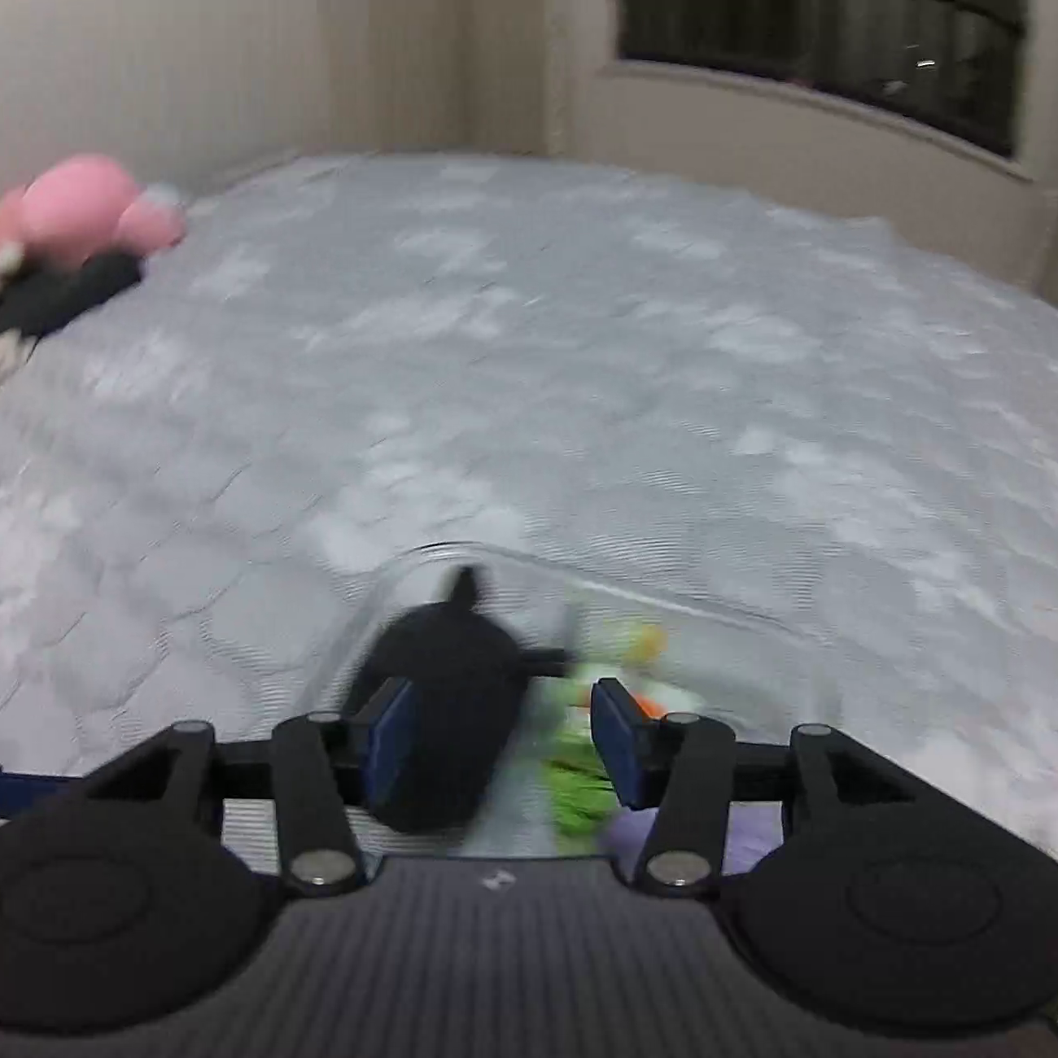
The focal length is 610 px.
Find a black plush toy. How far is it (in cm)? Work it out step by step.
Pixel: (469, 670)
Edge pixels: (367, 656), (505, 744)
Size in pixels = √((505 - 367)² + (744 - 656)²) = 164 px
Physical size ≈ 5.7 cm
Depth = focal length × physical size / size in pixels = 610 × 5.7 / 164 = 21.2 cm
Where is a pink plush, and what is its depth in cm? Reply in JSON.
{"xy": [85, 207], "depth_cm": 70.7}
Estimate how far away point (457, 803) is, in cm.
19.2
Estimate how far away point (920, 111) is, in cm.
112.9
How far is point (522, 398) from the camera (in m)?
0.429
